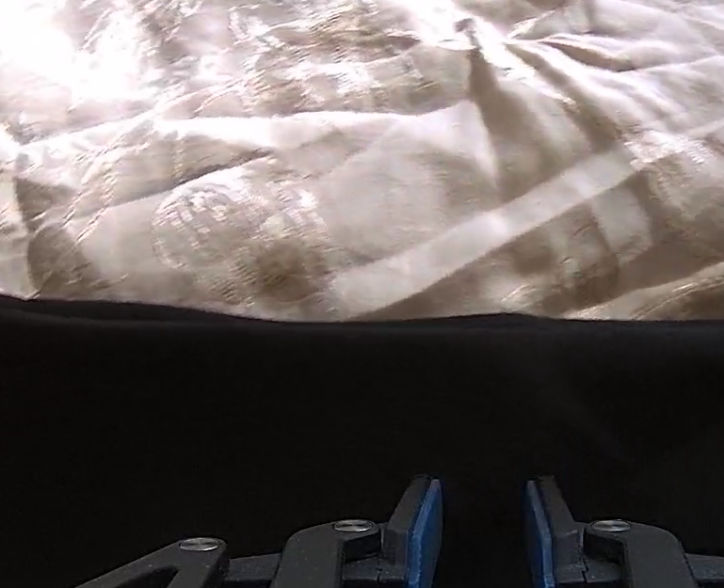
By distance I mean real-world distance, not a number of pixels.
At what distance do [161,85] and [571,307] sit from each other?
17.0 centimetres

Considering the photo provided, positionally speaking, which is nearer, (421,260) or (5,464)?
(5,464)

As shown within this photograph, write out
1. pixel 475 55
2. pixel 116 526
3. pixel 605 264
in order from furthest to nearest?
pixel 475 55 > pixel 605 264 > pixel 116 526

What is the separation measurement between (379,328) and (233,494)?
0.063m

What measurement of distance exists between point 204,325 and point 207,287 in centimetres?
2.3

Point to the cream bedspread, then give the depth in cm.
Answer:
[398, 36], 25.6 cm

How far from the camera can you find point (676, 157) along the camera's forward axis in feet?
0.762

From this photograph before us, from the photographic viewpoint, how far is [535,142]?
0.773ft

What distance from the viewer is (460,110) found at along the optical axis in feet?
0.794

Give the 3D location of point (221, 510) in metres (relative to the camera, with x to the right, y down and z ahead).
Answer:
(-0.040, 0.058, 0.184)

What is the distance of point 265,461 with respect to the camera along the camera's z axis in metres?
0.188

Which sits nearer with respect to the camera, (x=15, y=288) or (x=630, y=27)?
(x=15, y=288)

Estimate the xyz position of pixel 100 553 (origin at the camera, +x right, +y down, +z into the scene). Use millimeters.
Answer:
(-78, 72, 180)

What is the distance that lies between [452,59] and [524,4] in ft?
0.169

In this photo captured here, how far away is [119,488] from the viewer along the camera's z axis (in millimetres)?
185

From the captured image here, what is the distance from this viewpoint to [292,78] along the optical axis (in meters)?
0.249

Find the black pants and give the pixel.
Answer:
(398, 421)

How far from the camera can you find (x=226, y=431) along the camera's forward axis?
0.625ft

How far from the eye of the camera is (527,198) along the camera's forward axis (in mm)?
228
